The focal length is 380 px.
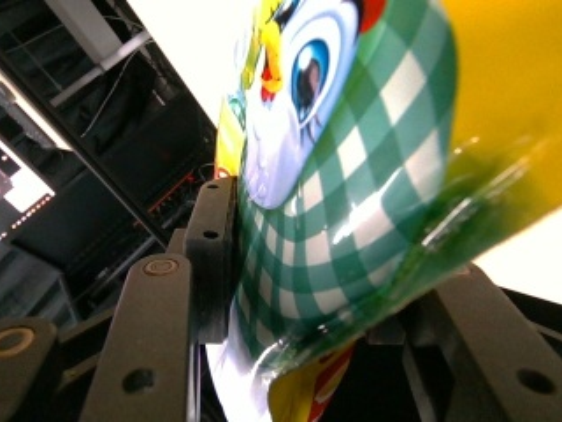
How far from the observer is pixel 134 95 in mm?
1920

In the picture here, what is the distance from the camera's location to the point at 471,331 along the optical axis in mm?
62

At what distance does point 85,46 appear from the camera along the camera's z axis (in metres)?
1.572

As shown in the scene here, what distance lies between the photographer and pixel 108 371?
0.051m

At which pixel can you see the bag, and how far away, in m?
[346, 196], 0.059 m

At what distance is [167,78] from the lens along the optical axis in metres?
1.941

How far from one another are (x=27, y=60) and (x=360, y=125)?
2.089 meters

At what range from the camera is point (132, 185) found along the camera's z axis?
1851 millimetres

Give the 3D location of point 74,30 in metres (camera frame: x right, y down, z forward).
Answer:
(-0.861, -0.751, 1.537)

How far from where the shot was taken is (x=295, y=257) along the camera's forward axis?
6.9 cm

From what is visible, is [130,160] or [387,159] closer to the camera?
[387,159]

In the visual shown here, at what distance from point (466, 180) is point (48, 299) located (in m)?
2.366

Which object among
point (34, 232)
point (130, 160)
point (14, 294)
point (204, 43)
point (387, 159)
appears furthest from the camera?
point (14, 294)

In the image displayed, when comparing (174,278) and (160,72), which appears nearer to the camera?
(174,278)

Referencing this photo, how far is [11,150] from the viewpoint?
1426mm

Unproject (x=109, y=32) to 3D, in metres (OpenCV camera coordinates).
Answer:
(-0.727, -0.756, 1.573)

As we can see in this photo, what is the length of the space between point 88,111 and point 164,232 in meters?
0.943

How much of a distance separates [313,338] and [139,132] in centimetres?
179.4
